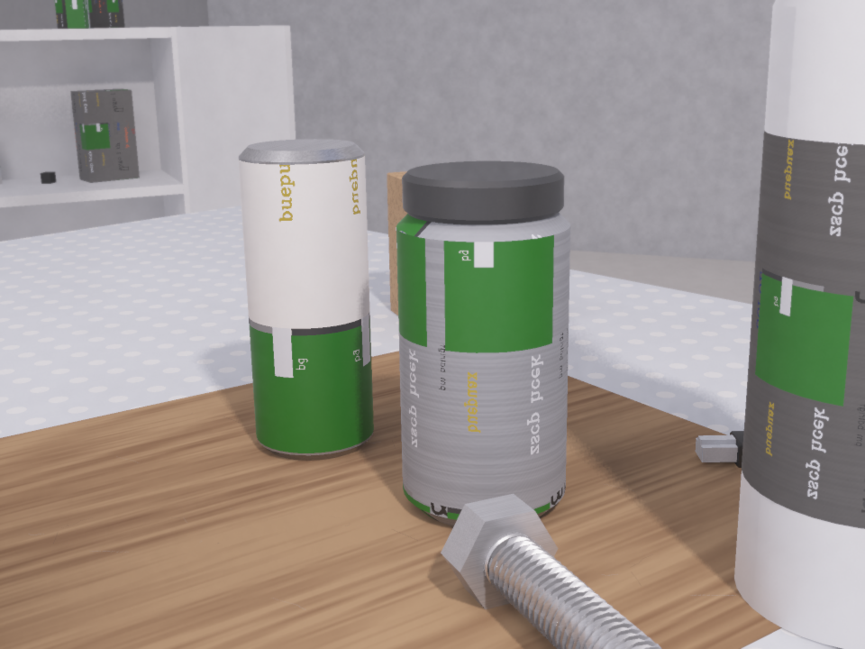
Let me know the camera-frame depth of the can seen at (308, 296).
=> That's 17.5 inches.
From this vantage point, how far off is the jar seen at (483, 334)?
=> Roughly 14.8 inches.
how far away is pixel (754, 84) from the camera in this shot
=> Roughly 146.3 inches from the viewpoint.
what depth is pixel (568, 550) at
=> Roughly 15.2 inches.
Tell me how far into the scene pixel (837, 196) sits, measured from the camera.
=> About 11.5 inches from the camera.
